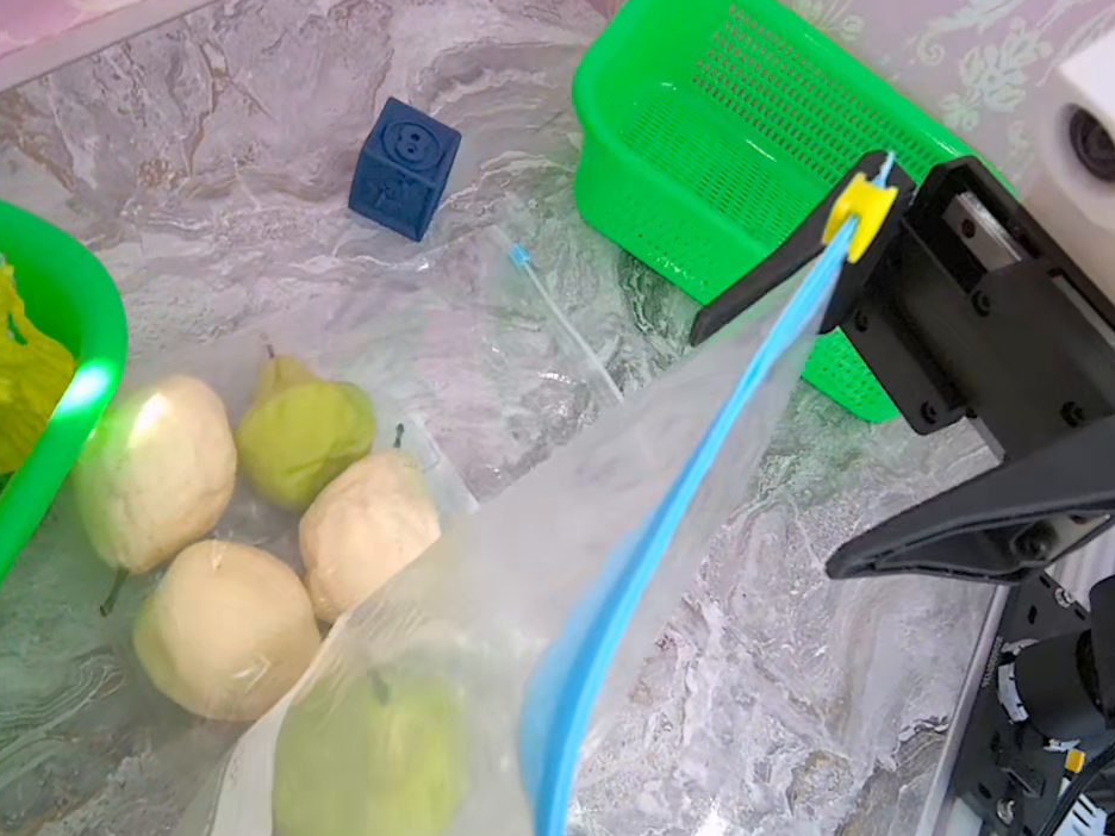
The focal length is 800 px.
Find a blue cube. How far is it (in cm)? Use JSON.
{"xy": [410, 148], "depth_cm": 51.9}
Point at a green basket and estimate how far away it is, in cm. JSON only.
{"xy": [728, 107], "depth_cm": 72.0}
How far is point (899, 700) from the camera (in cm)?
53.9
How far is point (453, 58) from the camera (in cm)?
64.5
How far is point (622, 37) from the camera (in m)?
0.582
